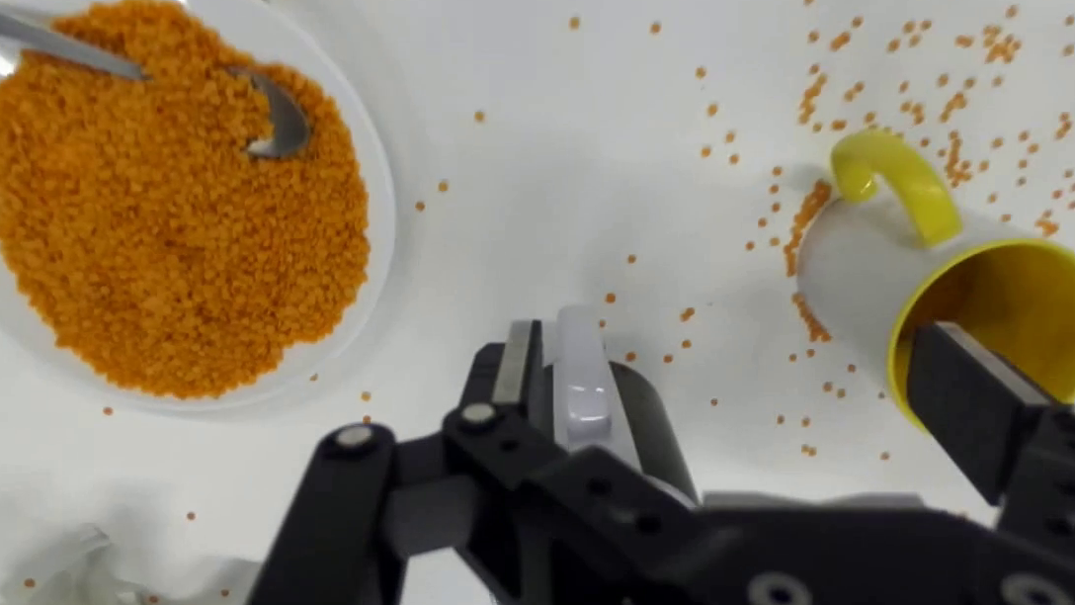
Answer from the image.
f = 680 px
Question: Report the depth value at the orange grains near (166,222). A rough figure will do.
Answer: Depth: 290 millimeters.

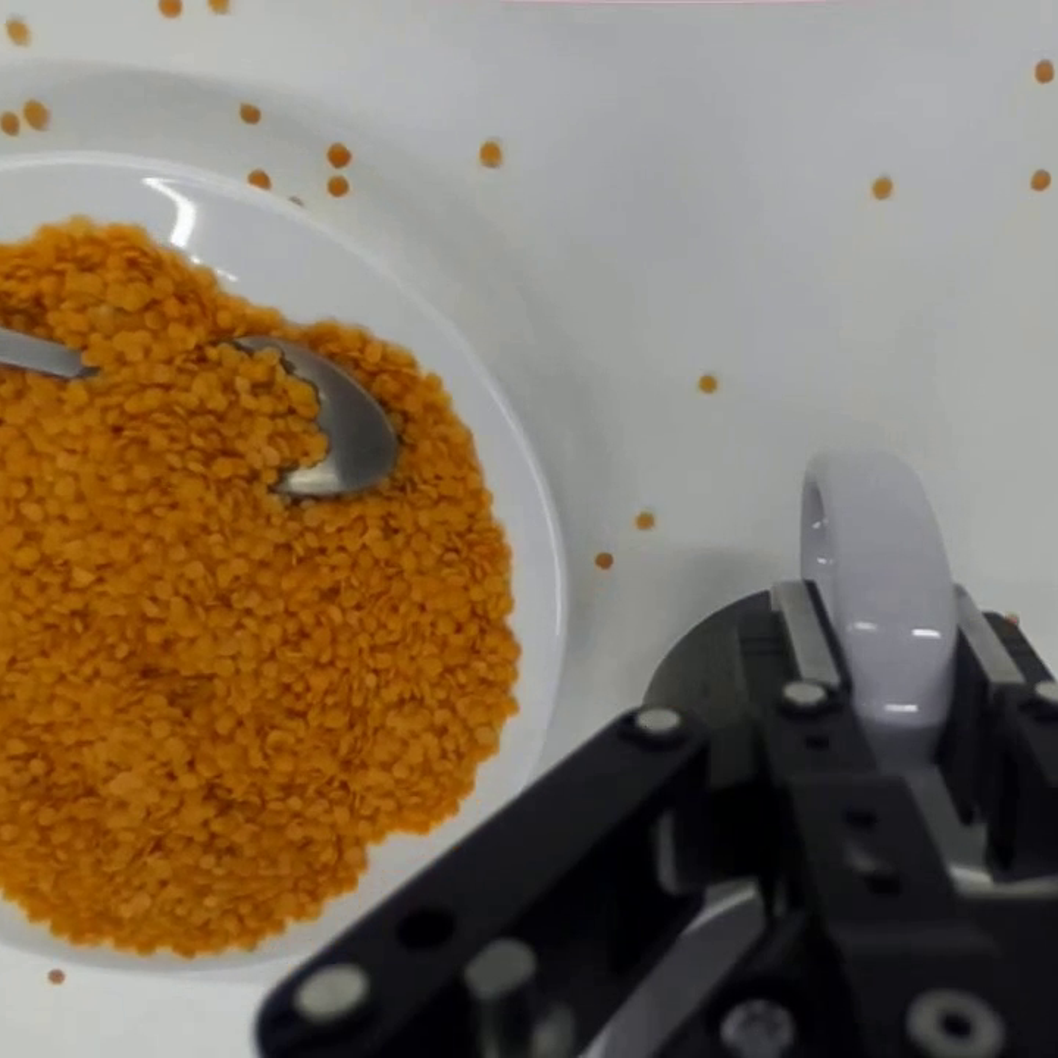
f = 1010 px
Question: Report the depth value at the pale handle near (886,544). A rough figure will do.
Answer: Depth: 154 millimeters.

